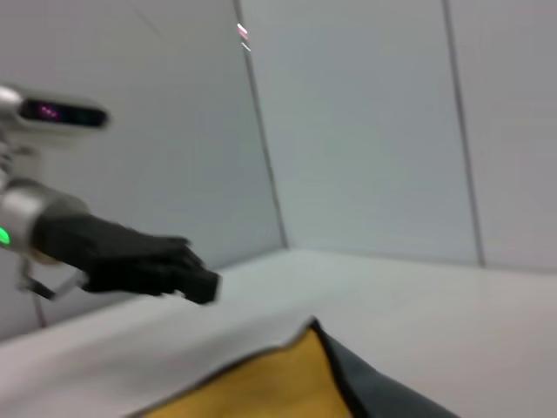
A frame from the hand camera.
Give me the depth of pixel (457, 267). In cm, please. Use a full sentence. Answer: From where the picture was taken, pixel (457, 267) is about 63 centimetres away.
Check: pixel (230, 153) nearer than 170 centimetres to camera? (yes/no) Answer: Yes
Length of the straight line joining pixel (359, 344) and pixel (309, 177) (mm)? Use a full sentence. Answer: Measured in 3D, the distance from pixel (359, 344) to pixel (309, 177) is 411 millimetres.
